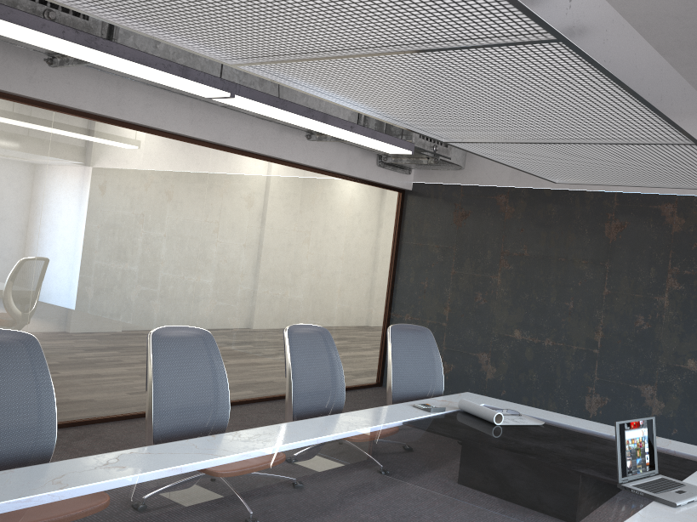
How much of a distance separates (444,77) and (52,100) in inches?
144

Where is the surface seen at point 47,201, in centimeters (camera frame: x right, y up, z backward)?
(-223, 45, -560)

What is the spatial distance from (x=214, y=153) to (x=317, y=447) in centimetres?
404

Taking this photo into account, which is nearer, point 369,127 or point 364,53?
point 364,53

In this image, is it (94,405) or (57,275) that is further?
(94,405)

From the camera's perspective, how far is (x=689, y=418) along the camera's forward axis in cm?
719

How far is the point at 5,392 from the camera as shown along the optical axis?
291 centimetres

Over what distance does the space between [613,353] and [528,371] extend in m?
0.95

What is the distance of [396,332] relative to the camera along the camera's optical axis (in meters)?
5.13

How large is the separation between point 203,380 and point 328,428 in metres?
0.65

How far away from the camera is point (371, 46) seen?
2.46 metres

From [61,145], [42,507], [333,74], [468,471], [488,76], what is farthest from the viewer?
[61,145]

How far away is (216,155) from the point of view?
6856 mm

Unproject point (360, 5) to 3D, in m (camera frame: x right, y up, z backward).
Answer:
(0.03, 0.71, -2.06)

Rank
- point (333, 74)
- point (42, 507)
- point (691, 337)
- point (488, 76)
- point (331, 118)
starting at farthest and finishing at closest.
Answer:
point (691, 337) > point (331, 118) > point (333, 74) > point (488, 76) > point (42, 507)

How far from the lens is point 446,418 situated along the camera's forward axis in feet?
14.1

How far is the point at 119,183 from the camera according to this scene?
6.08 metres

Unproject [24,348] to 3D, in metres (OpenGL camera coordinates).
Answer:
(-1.29, -0.35, -3.02)

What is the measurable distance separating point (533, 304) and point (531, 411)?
3.52m

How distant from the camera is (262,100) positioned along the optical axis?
183 inches

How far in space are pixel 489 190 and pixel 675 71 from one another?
568cm

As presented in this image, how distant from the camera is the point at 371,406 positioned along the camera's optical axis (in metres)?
8.05

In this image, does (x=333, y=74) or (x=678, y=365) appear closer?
(x=333, y=74)
